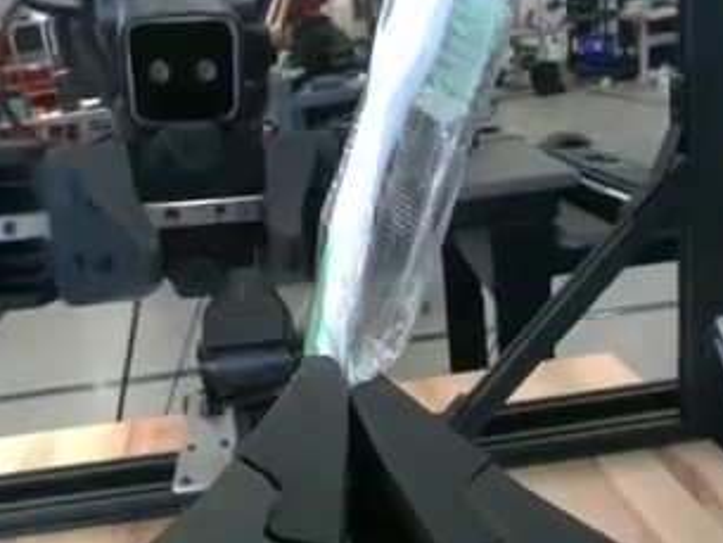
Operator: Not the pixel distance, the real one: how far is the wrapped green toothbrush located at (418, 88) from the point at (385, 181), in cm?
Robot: About 1.5 cm apart.
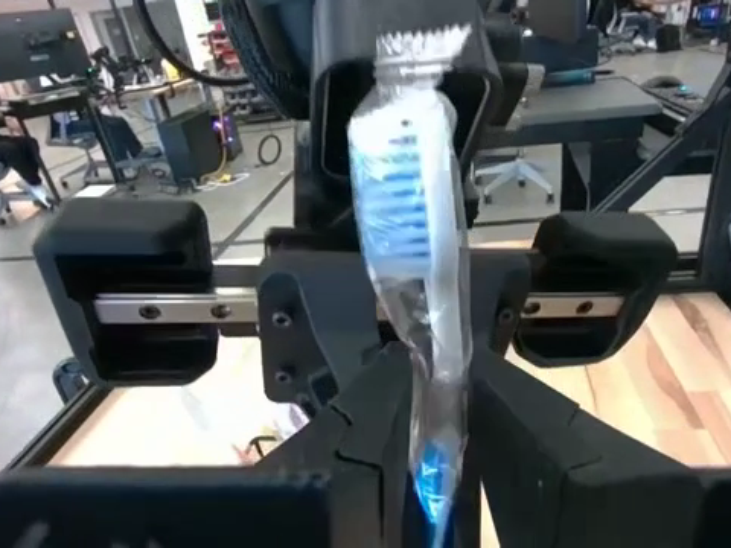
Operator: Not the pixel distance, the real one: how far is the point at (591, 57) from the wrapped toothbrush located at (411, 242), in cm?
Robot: About 112.6 cm apart.
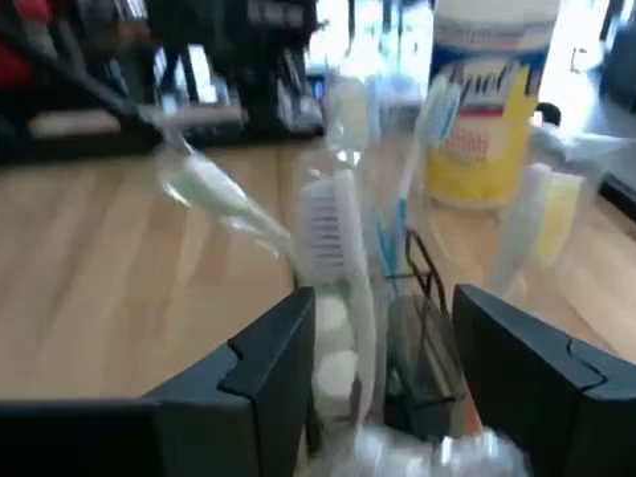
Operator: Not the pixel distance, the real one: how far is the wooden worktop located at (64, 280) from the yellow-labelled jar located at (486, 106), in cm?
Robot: About 39.7 cm apart.
